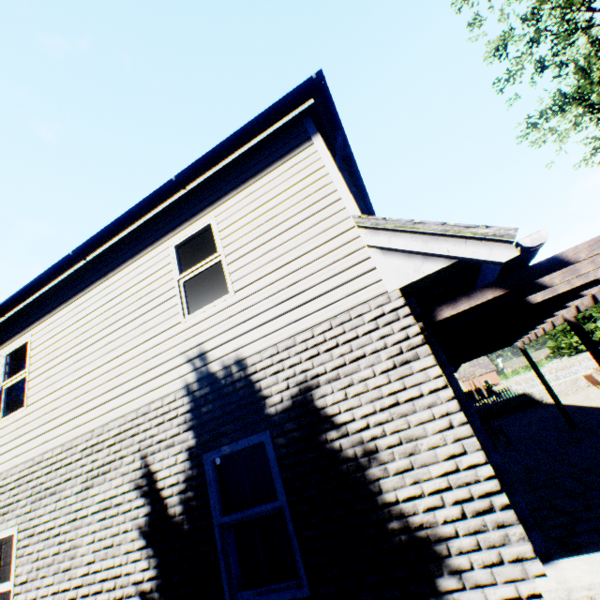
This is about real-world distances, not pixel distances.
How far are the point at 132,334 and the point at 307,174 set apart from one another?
3905 mm

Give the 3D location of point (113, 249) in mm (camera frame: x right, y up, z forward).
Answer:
(-3707, 999, 5977)

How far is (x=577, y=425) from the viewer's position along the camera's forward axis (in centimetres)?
1012

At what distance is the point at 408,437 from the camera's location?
3.02 meters

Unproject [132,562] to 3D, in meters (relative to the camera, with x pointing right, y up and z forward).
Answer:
(-2.19, -3.43, 3.93)

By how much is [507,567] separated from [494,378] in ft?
254

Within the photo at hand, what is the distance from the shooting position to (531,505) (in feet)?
18.3

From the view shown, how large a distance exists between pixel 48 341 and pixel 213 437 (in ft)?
15.3

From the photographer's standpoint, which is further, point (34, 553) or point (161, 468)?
point (34, 553)

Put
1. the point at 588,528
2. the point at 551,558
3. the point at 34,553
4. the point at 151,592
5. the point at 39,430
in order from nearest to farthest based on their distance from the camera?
the point at 551,558 < the point at 151,592 < the point at 588,528 < the point at 34,553 < the point at 39,430

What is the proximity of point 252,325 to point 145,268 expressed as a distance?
2686 millimetres

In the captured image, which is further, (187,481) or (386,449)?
(187,481)

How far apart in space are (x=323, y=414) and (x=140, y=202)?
4741 millimetres

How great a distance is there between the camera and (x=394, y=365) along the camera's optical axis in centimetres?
326

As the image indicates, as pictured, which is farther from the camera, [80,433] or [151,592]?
[80,433]

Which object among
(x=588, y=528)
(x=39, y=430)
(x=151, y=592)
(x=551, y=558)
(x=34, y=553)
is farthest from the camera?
(x=39, y=430)

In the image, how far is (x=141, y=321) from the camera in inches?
202

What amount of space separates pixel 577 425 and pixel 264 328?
12.2m

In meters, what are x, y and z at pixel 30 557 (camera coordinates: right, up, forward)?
(-4.23, -4.03, 4.70)

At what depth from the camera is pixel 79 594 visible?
413 centimetres

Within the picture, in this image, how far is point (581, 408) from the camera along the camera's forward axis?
41.1 feet

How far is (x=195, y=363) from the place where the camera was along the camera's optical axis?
4.39m

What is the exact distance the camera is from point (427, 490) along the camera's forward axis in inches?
112
